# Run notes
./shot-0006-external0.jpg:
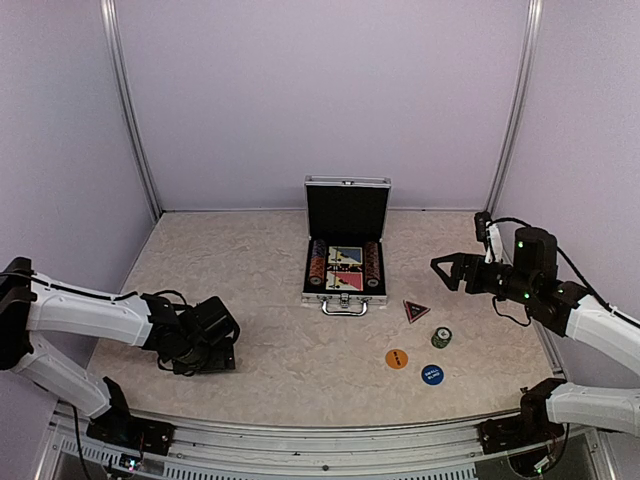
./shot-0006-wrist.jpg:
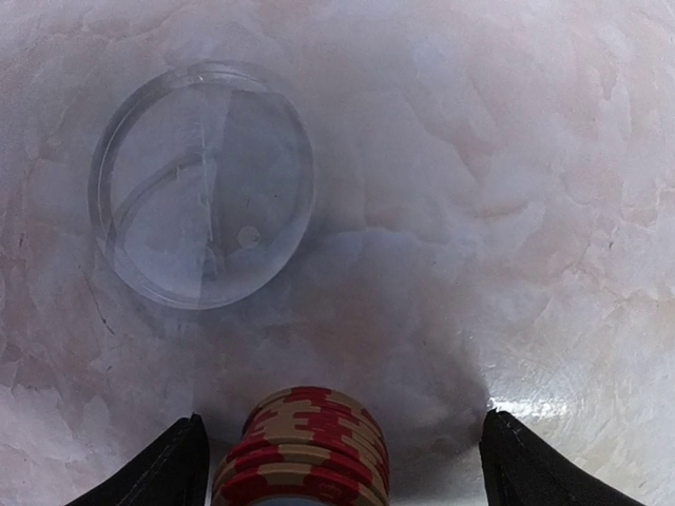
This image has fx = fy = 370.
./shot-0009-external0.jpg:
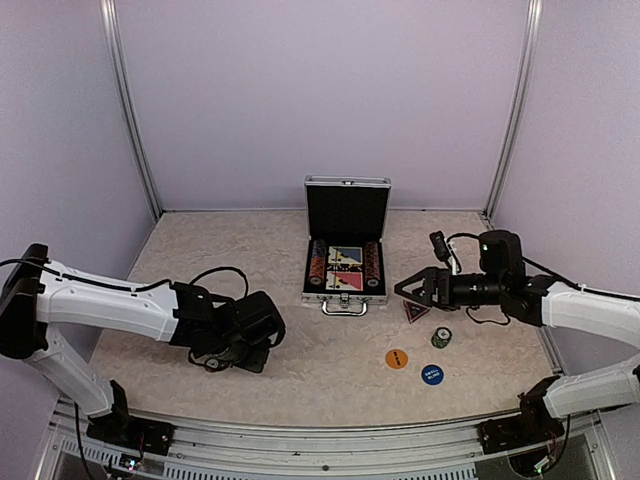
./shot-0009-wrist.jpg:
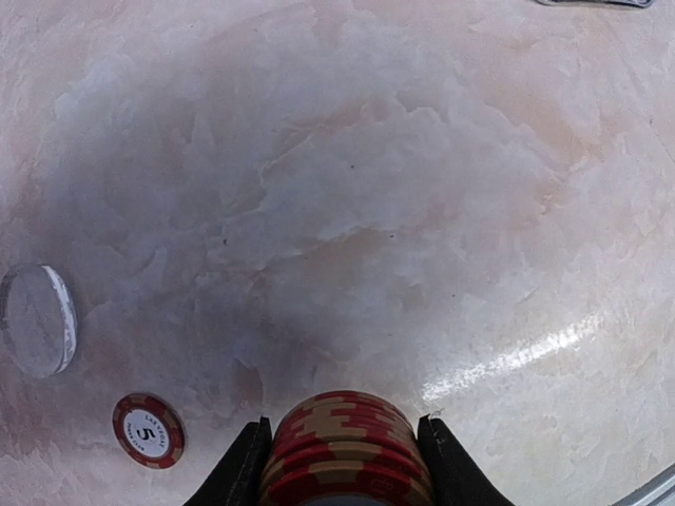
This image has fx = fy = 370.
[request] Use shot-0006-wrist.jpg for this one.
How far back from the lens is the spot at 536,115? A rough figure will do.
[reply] ~0.09 metres
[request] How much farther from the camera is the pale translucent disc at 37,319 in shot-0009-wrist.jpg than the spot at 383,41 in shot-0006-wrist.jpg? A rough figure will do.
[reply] 0.06 metres
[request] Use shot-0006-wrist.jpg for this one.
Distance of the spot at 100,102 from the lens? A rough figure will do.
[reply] ~0.09 metres
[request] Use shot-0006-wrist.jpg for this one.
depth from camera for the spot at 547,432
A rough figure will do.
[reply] ~0.10 metres
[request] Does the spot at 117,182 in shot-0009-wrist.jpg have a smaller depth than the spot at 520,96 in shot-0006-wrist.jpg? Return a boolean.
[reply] false
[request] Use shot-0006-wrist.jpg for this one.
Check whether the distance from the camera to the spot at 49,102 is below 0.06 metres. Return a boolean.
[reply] false
